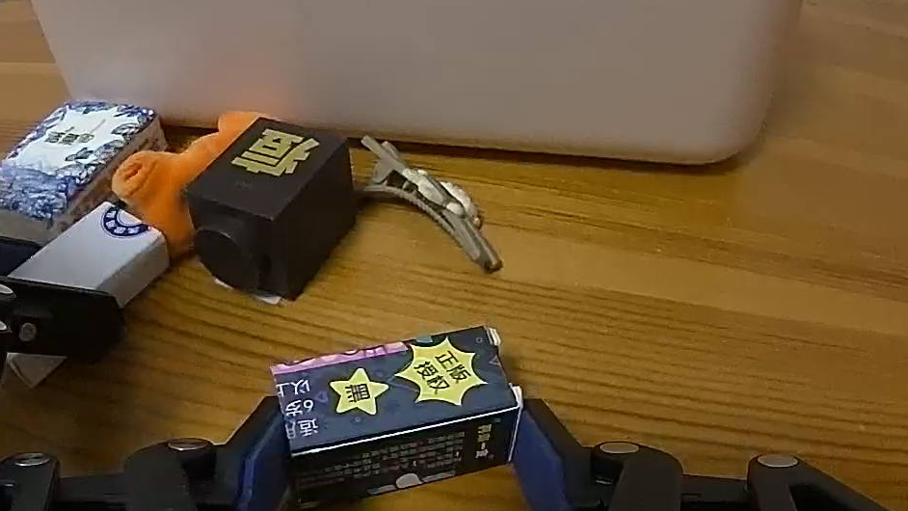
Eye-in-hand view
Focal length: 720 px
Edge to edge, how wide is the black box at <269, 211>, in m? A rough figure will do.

0.04 m

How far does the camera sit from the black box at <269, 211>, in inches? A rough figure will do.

7 in

